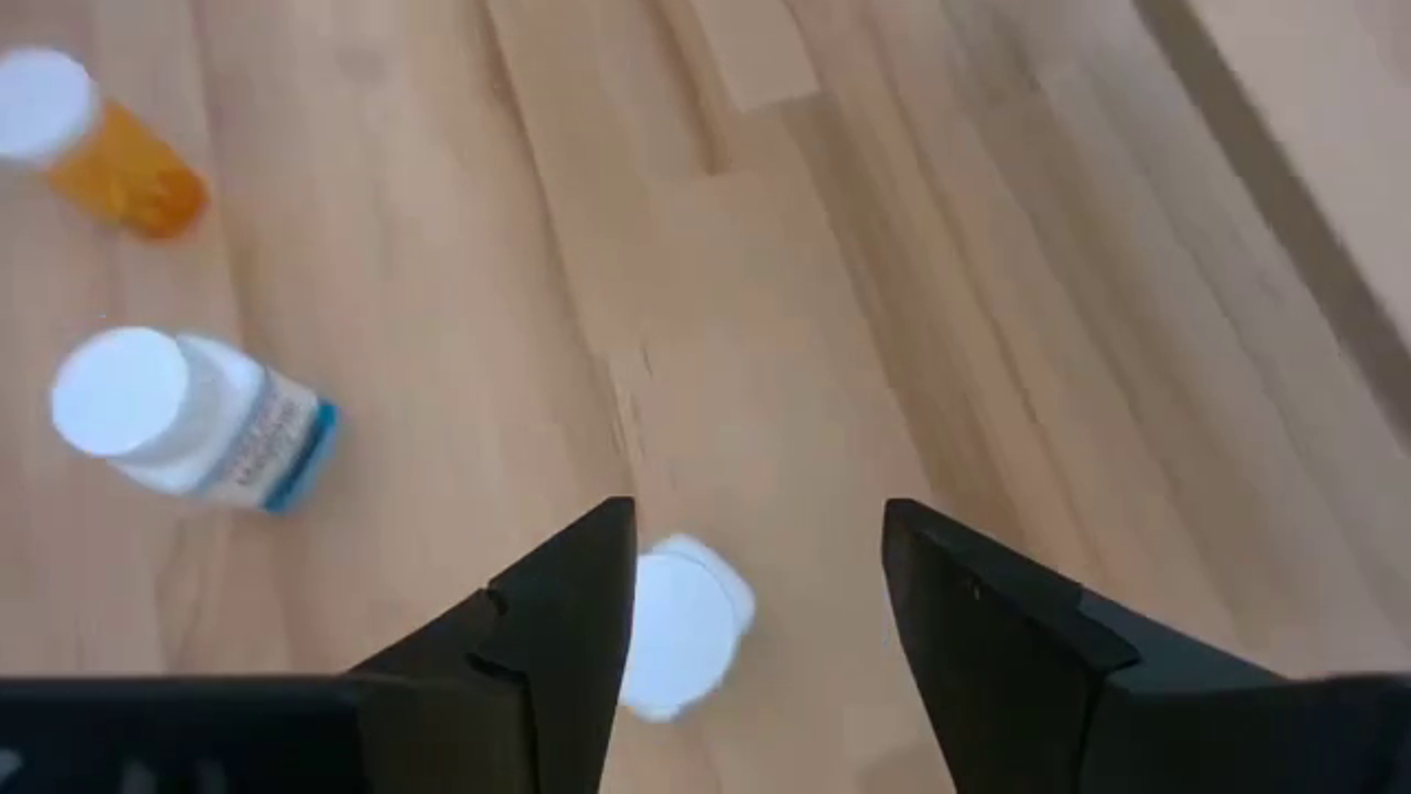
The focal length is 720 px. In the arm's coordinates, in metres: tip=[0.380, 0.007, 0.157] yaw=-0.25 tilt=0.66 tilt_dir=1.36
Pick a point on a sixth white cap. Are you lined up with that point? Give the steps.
Sixth white cap: pixel (673, 629)
Going straight down, the gripper lands at: (740, 579)
Gap right in the image: about -0.020 m
Gap up in the image: about -0.016 m
Image right, in the arm's axes = (cos(yaw), sin(yaw)) = (cos(-0.25), sin(-0.25)) = (0.969, -0.247)
Image up, in the arm's axes = (-sin(yaw), cos(yaw)) = (0.247, 0.969)
Move = gap right * image right + gap up * image up = -0.020 * (0.969, -0.247) + (-0.016) * (0.247, 0.969) = (-0.023, -0.011) m
Goal = tip + move = (0.380, 0.007) + (-0.023, -0.011) = (0.357, -0.004) m
Length of the move = sqrt((-0.023)^2 + (-0.011)^2) = 0.025 m
Lined up (within 0.02 m)? 0.025 >= 0.02, so no
